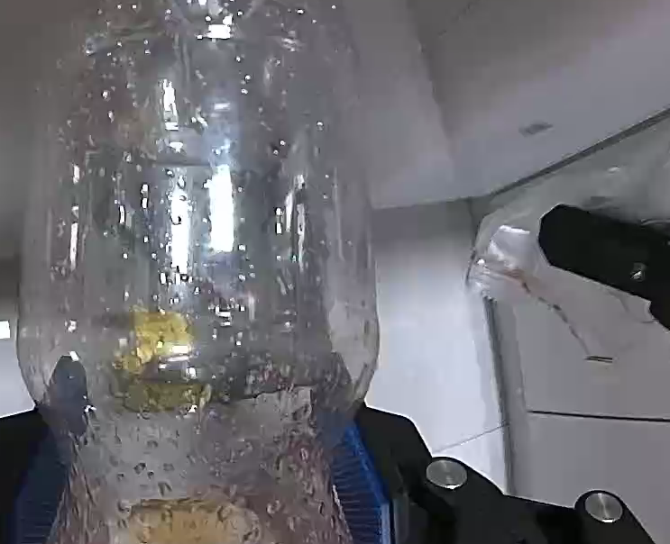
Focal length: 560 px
Seen from the camera, the spot at pixel [624, 414] lies further off than the spot at pixel [383, 18] by about 21 inches.
The depth of the spot at pixel [270, 337] is 3 inches.
The distance from the camera to the spot at pixel [3, 340] is 26 inches.
Between the spot at pixel [5, 50] and the spot at pixel [12, 0], the one closer to the camera is the spot at pixel [12, 0].
